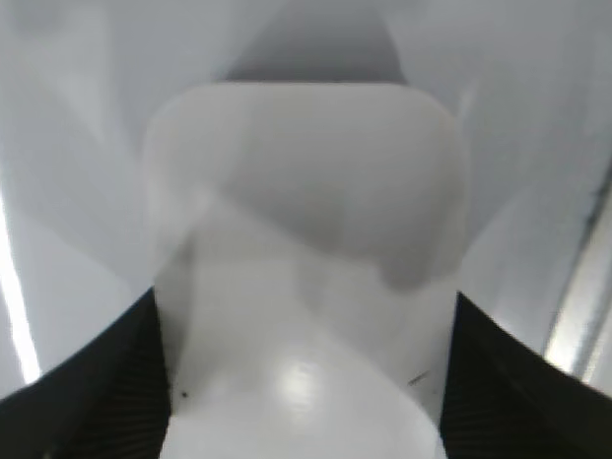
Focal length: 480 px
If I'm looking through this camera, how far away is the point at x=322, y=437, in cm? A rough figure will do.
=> about 11 centimetres
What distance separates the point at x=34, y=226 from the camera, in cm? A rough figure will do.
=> about 12 centimetres
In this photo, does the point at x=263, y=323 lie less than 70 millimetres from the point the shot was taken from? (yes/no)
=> no
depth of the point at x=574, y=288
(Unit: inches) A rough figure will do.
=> about 5 inches
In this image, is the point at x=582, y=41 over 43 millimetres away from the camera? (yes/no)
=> yes
